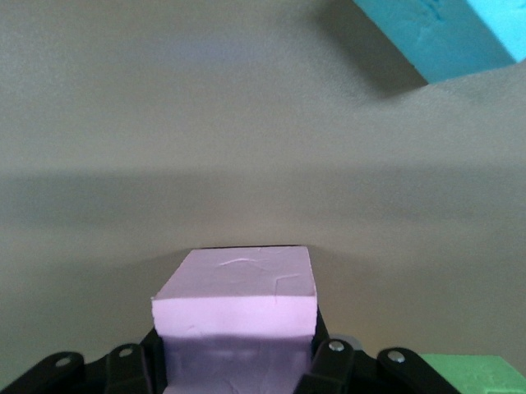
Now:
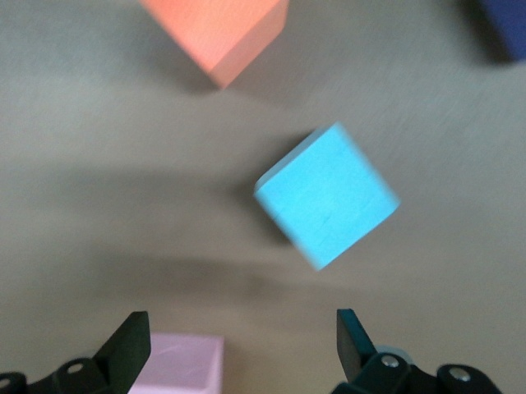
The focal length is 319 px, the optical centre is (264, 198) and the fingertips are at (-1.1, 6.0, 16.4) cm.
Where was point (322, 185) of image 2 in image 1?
out of view
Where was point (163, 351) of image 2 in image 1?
[226, 263]
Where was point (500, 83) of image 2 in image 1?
out of view
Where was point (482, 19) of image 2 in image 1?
out of view
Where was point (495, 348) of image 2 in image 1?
out of view
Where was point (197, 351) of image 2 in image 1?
[278, 260]
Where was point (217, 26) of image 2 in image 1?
out of view
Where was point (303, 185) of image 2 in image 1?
out of view
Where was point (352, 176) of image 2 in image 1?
out of view
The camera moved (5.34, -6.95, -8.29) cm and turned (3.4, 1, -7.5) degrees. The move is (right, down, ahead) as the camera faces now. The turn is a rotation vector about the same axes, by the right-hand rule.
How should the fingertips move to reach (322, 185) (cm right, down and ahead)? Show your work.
In image 1: out of view, so can't triangulate
Depth ≈ 18.3 cm
Right of the camera = (x − centre x) × depth ÷ focal length = (322 − 264) × 18.3 ÷ 319 = 3.3 cm
Down from the camera = (y − centre y) × depth ÷ focal length = (185 − 198) × 18.3 ÷ 319 = -0.7 cm
From the fingertips = (right, down, depth) − fingertips = (3.3, -0.7, 18.3) − (-1.1, 6.0, 16.4) = (4.4, -6.7, 1.9) cm
If I closed now, would that point be between the fingertips? no
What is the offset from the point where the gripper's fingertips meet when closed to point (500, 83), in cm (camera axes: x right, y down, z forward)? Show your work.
In image 1: out of view, so can't triangulate
Depth ≈ 22.7 cm
Right of the camera ≈ 17.0 cm
Down from the camera ≈ -8.3 cm
From the fingertips = (right, down, depth) − fingertips = (17.0, -8.3, 22.7) − (-1.1, 6.0, 16.4) = (18.1, -14.3, 6.3) cm
If I closed now, would that point be between the fingertips? no
